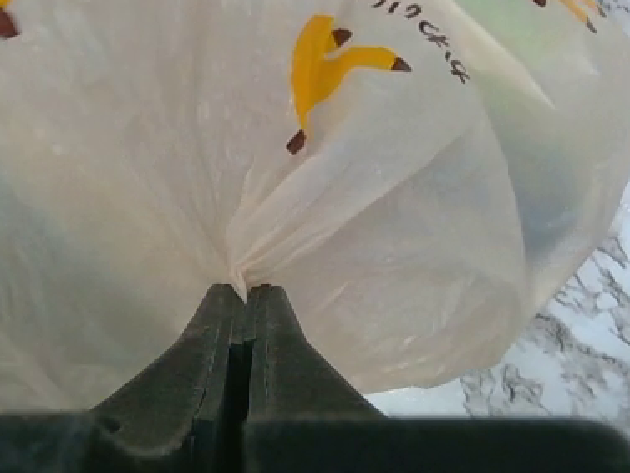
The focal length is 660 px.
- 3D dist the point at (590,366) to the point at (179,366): 12.3 inches
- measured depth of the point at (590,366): 14.0 inches
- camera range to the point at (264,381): 3.5 inches
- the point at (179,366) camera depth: 3.7 inches
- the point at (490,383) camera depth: 14.2 inches
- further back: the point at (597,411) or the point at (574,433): the point at (597,411)
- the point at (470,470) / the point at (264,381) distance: 2.3 inches
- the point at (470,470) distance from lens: 1.3 inches
